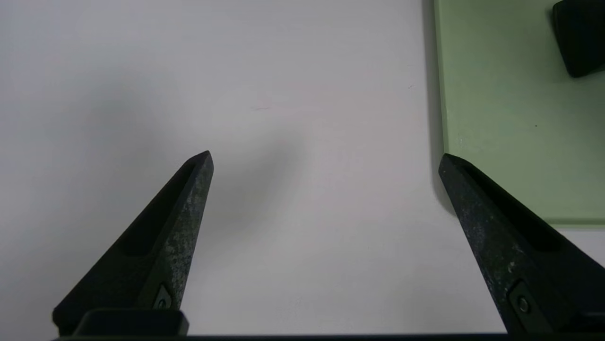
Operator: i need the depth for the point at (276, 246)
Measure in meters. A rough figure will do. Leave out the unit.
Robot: 0.23
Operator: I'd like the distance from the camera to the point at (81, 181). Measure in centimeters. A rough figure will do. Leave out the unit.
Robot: 23
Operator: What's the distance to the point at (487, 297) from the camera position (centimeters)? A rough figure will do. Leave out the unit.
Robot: 24
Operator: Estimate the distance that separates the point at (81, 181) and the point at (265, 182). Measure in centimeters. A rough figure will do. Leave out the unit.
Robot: 14
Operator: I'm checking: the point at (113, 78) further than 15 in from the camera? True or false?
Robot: False.
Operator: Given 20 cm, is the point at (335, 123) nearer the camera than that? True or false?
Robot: False.
